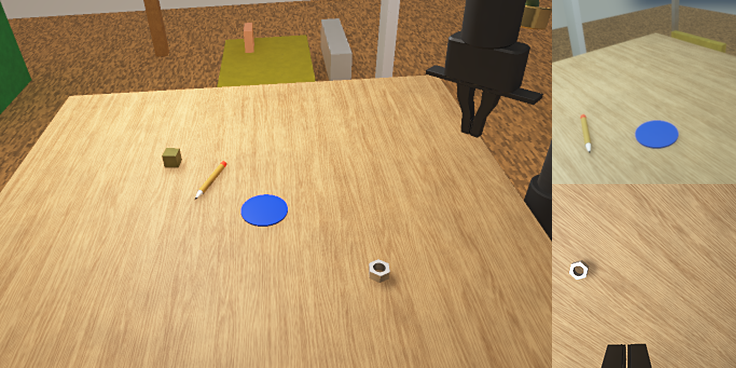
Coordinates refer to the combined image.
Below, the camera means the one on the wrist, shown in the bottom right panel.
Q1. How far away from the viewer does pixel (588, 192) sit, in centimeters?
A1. Around 36.6 centimeters.

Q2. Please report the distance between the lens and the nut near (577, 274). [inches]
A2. The nut near (577, 274) sits about 15.7 inches away.

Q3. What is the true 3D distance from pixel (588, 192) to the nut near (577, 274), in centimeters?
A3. About 15.6 centimeters.

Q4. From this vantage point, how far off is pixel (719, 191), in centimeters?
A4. It's 39.1 centimeters away.

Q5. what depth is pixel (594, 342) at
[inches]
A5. Approximately 18.2 inches.

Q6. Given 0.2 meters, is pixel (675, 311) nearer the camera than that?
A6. No.

